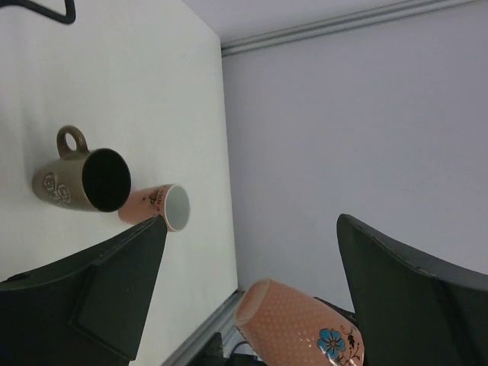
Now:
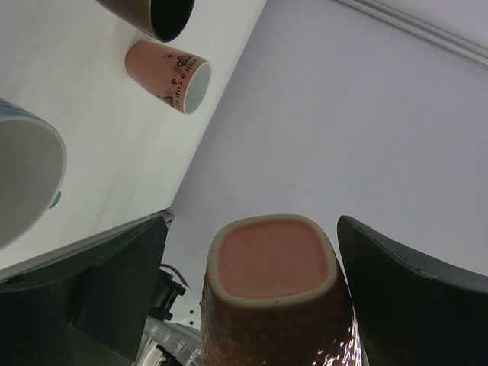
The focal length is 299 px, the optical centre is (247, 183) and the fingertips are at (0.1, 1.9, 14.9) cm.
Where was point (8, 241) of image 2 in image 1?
out of view
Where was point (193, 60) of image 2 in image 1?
[160, 192]
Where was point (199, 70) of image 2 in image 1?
[168, 196]
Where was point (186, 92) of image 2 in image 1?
[166, 218]
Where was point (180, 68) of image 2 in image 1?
[153, 204]
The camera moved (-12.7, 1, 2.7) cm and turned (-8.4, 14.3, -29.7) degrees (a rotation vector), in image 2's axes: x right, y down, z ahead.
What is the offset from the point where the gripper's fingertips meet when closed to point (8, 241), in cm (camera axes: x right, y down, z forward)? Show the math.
Same point in image 1: out of view, so can't triangulate
Depth by eye ≈ 17.7 cm
Right of the camera ≈ -14.4 cm
Down from the camera ≈ 3.5 cm
From the fingertips = (right, down, depth) - fingertips = (-14.4, 3.5, 17.7) - (0.1, 1.9, 14.9) = (-14.5, 1.6, 2.8) cm
Between the fingers? no
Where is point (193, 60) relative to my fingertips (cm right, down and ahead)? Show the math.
Same point in image 1: (160, 192)
Lens distortion: small
Corrected for the turn = (160, 192) rotated by (8.4, -14.3, 29.7) degrees = (92, 77)
Parallax in x = 92 - 193 = -101 px
Pixels from centre = 92 - 247 = -155 px
Depth = (focal length · move right - pixels from centre · move ahead) / parallax = (299 · (-12.7) - (-155) · 2.7) / (-101) = (-3797.3 - (-418.5)) / (-101) = -3378.8 / (-101) = 33.5 cm
Right of the camera ≈ -6.2 cm
Down from the camera ≈ -13.9 cm
From the fingertips = (right, down, depth) - fingertips = (-6.2, -13.9, 33.5) - (0.1, 1.9, 14.9) = (-6.3, -15.8, 18.6) cm
Between the fingers? no
